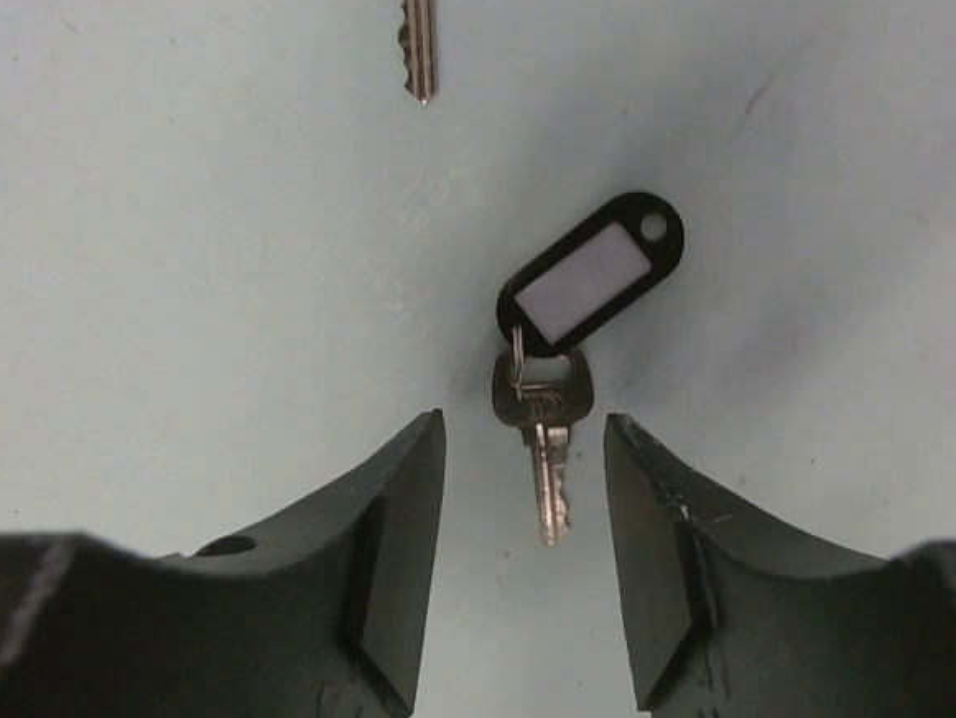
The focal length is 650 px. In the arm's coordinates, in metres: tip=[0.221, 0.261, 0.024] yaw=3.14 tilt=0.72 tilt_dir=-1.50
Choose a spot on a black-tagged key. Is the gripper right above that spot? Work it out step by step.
Black-tagged key: pixel (626, 247)
Going straight down, the gripper lands at: (526, 418)
Error right in the picture ≈ 0.023 m
Error up in the picture ≈ 0.040 m
Picture right, in the arm's axes = (cos(yaw), sin(yaw)) = (cos(3.14), sin(3.14)) = (-1.000, 0.002)
Picture up, in the arm's axes = (-sin(yaw), cos(yaw)) = (-0.002, -1.000)
Move = error right * picture right + error up * picture up = 0.023 * (-1.000, 0.002) + 0.040 * (-0.002, -1.000) = (-0.023, -0.040) m
New position = tip + move = (0.221, 0.261) + (-0.023, -0.040) = (0.198, 0.221) m
Distance to move = sqrt((-0.023)^2 + (-0.040)^2) = 0.046 m
Lined up (within 0.02 m)? 0.046 >= 0.02, so no
